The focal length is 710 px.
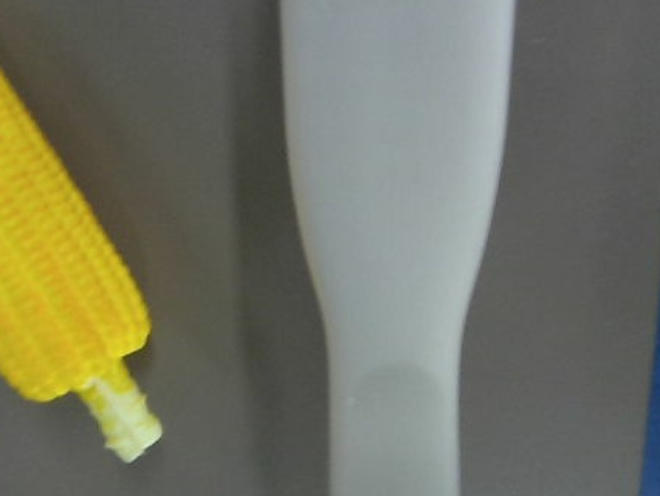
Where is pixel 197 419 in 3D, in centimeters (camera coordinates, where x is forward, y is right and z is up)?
(26.3, -5.0, -6.4)

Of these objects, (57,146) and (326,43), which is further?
(57,146)

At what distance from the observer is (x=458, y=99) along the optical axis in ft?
0.536

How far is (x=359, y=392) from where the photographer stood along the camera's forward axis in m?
0.170

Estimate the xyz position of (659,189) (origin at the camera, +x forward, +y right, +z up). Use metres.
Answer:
(0.240, 0.111, 0.020)

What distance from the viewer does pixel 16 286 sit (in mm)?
218

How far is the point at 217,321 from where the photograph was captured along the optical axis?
0.255 m

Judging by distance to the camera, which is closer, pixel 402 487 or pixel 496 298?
pixel 402 487

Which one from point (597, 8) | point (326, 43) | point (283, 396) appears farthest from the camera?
point (283, 396)

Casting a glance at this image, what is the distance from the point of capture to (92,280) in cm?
22.8

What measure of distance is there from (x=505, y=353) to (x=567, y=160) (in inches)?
2.78

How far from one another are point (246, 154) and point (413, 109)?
9.6 centimetres

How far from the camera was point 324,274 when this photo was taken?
0.551 ft

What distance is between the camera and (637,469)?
0.851 feet

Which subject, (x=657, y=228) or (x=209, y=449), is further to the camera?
(x=209, y=449)

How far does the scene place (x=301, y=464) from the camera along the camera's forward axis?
264 millimetres

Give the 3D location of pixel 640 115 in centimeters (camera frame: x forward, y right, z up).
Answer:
(23.6, 10.2, 4.3)

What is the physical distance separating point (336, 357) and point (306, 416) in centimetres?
9.7

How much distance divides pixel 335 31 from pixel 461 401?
151mm

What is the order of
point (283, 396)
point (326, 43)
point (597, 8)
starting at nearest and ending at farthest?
point (326, 43)
point (597, 8)
point (283, 396)

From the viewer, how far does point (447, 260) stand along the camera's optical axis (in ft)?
0.553

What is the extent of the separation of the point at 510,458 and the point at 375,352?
0.392ft
